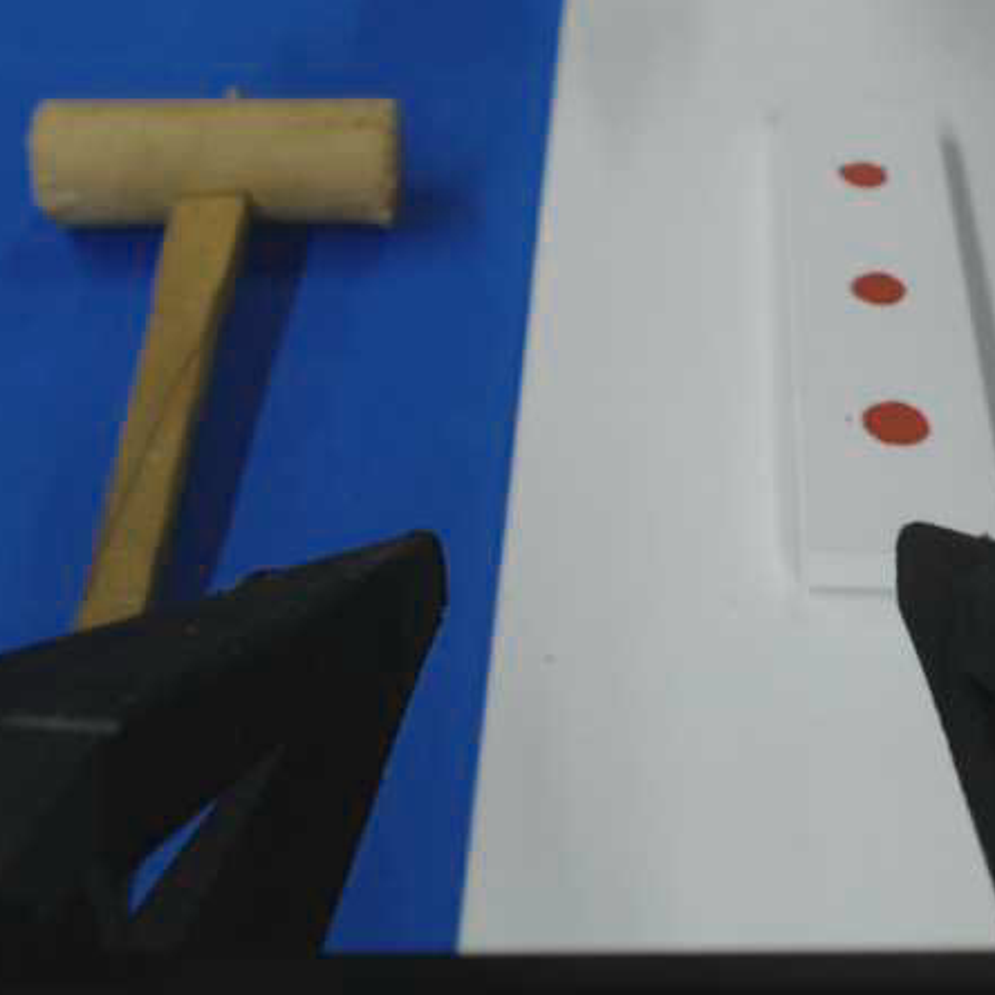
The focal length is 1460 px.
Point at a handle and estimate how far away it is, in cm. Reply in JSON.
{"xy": [205, 234], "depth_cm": 47.8}
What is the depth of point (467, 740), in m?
0.368
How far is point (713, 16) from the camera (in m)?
0.609
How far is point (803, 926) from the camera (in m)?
0.333
